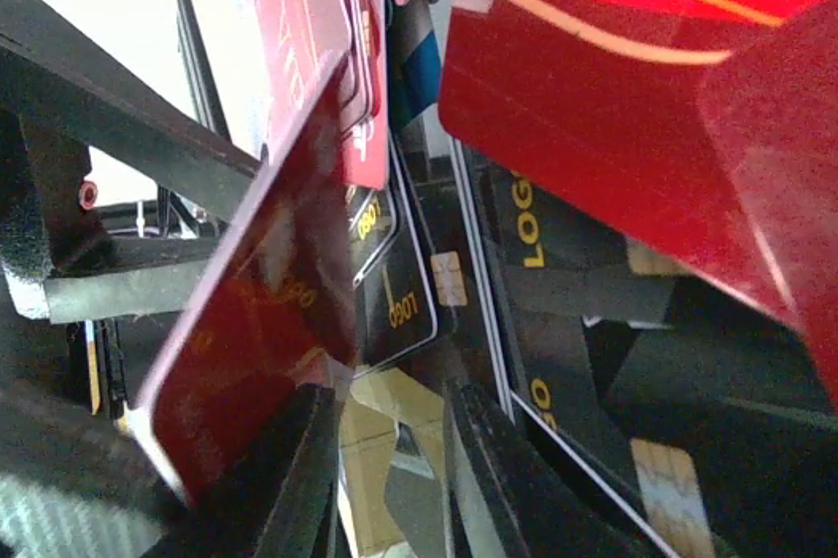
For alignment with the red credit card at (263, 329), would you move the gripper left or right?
left
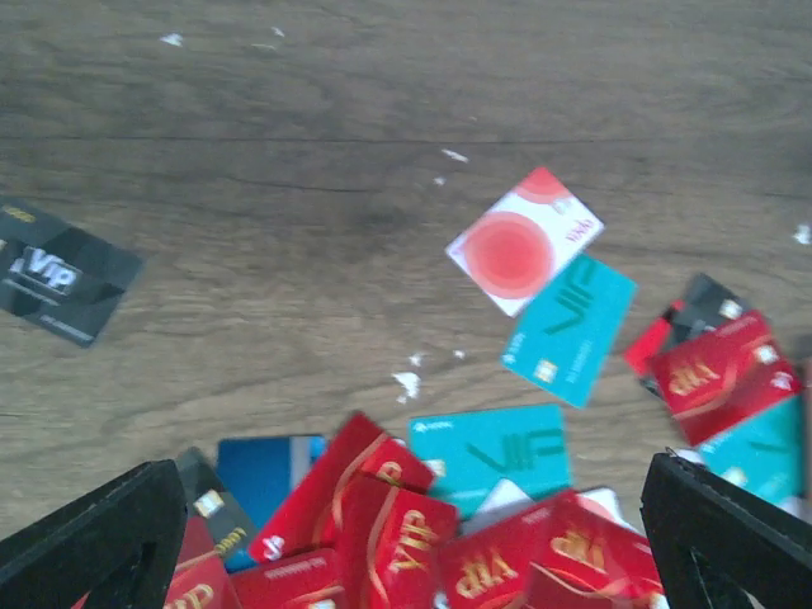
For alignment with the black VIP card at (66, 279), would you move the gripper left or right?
left
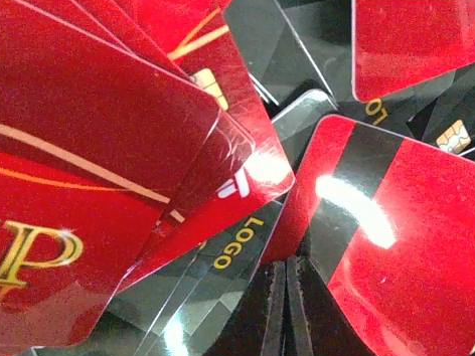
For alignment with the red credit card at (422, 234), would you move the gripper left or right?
right
